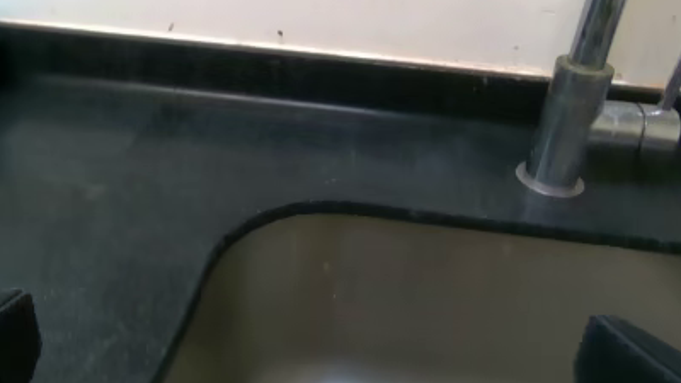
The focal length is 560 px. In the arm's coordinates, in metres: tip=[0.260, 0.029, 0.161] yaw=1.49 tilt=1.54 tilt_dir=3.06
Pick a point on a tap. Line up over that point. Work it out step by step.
Tap: at (608, 14)
Where the gripper would land: below the picture
Offset right in the picture ≈ 0.182 m
Offset up in the picture ≈ 0.272 m
Picture right, in the arm's axes = (cos(yaw), sin(yaw)) = (cos(1.49), sin(1.49)) = (0.081, 0.997)
Picture up, in the arm's axes = (-sin(yaw), cos(yaw)) = (-0.997, 0.081)
Move = offset right * picture right + offset up * picture up = 0.182 * (0.081, 0.997) + 0.272 * (-0.997, 0.081) = (-0.256, 0.203) m
New position = tip + move = (0.260, 0.029) + (-0.256, 0.203) = (0.004, 0.232) m
Length of the move = sqrt((-0.256)^2 + 0.203^2) = 0.327 m
Lined up to begin with (within 0.02 m)? 0.327 >= 0.02, so no
